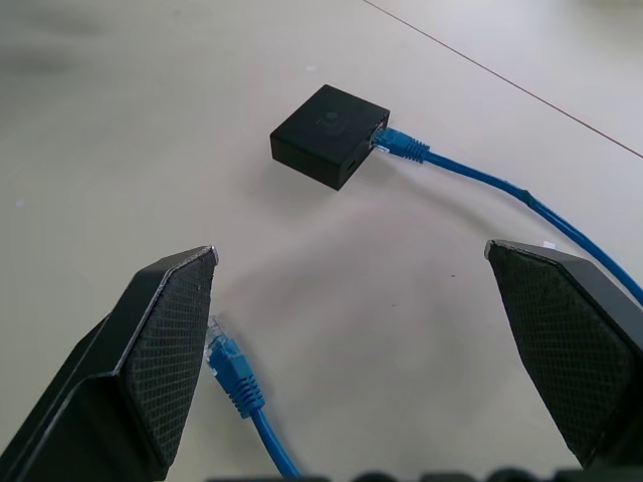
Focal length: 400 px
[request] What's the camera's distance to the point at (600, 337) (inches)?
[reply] 2.5 in
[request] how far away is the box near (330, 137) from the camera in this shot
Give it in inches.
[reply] 8.1 in
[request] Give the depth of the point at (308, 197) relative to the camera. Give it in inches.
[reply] 8.1 in
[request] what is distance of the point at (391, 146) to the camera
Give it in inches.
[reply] 8.5 in
